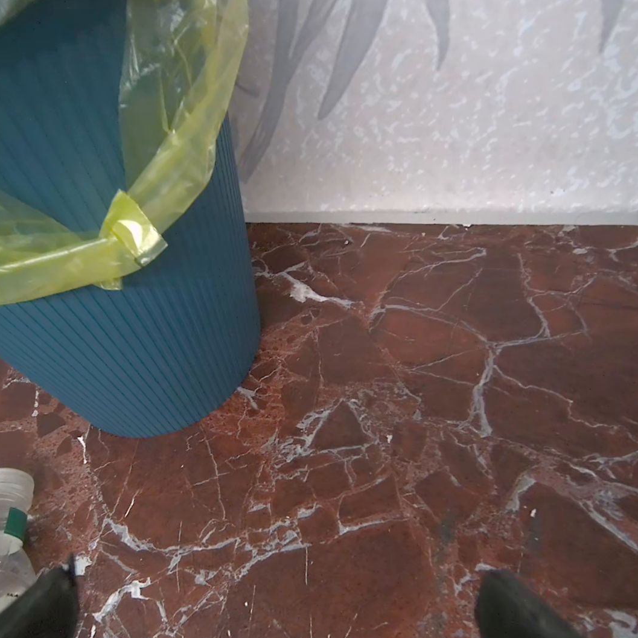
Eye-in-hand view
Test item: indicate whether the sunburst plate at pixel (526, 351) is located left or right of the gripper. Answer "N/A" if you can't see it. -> N/A
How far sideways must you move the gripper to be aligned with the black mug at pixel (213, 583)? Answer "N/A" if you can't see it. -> N/A
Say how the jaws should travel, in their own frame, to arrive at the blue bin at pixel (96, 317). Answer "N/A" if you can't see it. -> Left: 9.4 cm, then up: 0.4 cm, then forward: 14.9 cm.
